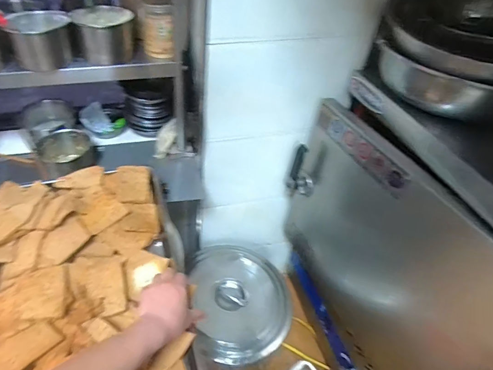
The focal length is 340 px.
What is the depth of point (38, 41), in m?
0.817
